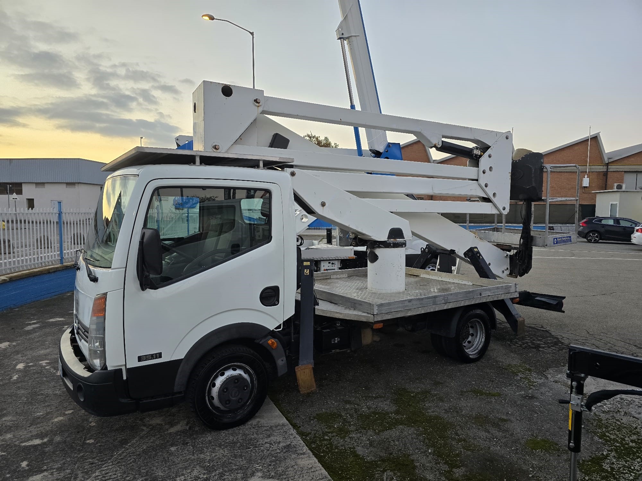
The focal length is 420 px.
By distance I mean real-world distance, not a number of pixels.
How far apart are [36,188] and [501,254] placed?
52.8 m

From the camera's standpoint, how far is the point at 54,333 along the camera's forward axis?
21.7ft

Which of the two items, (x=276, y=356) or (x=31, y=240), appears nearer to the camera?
(x=276, y=356)

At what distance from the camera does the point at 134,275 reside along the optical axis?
122 inches

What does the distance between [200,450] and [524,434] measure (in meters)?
2.72

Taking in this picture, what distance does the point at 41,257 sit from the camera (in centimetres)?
957

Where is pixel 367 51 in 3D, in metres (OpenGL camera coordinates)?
(0.94, 3.88, -8.62)

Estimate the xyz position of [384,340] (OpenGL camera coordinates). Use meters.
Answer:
(0.94, -1.48, -6.27)

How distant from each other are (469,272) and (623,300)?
4.17 meters

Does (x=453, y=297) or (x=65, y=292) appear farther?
(x=65, y=292)

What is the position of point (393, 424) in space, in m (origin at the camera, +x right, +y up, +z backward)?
(0.65, -1.65, -3.77)

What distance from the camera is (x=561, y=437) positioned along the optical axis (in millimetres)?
3578

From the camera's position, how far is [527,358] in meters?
5.47

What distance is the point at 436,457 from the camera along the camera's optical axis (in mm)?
3275

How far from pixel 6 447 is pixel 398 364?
3.99 meters

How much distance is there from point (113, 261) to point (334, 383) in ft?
8.87

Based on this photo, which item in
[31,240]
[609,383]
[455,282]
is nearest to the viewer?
[609,383]

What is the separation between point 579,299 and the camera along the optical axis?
898 centimetres

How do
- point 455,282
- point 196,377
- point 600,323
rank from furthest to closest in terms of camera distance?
point 600,323 → point 455,282 → point 196,377

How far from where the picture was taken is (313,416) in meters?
3.94

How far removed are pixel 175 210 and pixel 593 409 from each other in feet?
14.2

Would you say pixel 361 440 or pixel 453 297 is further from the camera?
pixel 453 297

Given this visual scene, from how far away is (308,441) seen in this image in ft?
11.5
